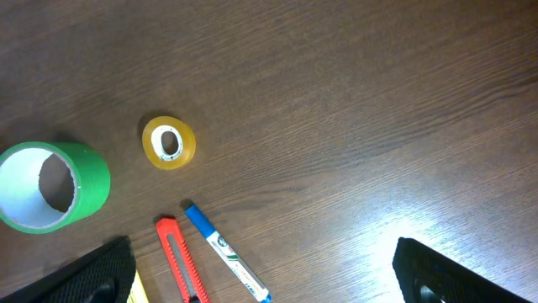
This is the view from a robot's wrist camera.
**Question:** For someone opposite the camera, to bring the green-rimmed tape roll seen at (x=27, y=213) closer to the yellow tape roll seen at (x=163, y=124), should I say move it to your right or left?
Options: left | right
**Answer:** left

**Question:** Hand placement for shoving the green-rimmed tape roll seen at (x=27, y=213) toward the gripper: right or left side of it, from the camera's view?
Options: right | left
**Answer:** left

